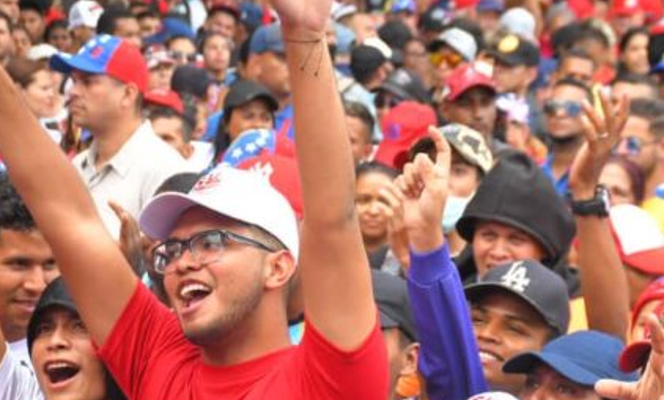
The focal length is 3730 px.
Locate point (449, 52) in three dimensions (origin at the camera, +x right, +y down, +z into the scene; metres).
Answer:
(0.81, -1.01, 25.68)

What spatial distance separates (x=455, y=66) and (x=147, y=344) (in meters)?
17.2

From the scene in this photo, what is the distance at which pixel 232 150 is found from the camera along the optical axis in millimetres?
14794

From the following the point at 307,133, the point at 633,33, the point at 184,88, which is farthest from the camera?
the point at 633,33

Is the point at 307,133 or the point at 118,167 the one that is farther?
the point at 118,167

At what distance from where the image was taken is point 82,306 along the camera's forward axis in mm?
8124

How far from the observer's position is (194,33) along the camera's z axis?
2895 cm

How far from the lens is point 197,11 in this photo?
32.6 metres

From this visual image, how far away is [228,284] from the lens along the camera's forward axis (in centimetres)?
787

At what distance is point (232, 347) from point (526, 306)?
9.36ft

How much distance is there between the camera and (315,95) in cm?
732

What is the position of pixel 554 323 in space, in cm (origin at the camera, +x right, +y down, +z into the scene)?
(64, 35, 1065)

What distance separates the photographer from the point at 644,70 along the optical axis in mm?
27613

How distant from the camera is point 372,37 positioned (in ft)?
84.7

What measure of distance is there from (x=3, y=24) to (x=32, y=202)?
15.3 meters

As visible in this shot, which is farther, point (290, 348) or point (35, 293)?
point (35, 293)

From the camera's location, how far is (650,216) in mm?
14609

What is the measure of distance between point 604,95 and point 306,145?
15.0 ft

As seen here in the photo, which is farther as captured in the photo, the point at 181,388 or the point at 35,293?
the point at 35,293

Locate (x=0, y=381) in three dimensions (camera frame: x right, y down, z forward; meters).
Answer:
(-0.84, 0.46, 9.50)

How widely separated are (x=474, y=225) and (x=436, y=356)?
8.18ft

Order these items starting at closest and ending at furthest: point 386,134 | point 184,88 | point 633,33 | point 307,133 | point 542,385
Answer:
point 307,133 < point 542,385 < point 386,134 < point 184,88 < point 633,33

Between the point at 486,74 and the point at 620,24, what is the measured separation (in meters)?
14.4
